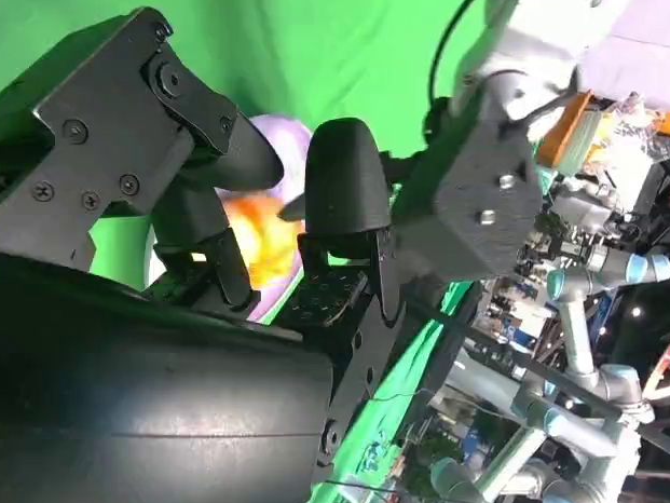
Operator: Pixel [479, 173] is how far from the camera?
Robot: The estimated depth of pixel [479, 173] from the camera is 18.1 centimeters.
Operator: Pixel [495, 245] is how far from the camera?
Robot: The estimated depth of pixel [495, 245] from the camera is 18.4 centimeters.
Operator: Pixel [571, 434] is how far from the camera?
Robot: The estimated depth of pixel [571, 434] from the camera is 93.8 centimeters.
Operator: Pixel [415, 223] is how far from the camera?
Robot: The estimated depth of pixel [415, 223] from the camera is 17.6 centimeters.
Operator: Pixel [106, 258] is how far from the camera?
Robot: The estimated depth of pixel [106, 258] from the camera is 24.6 centimeters.
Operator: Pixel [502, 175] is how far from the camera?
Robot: The estimated depth of pixel [502, 175] from the camera is 18.6 centimeters.
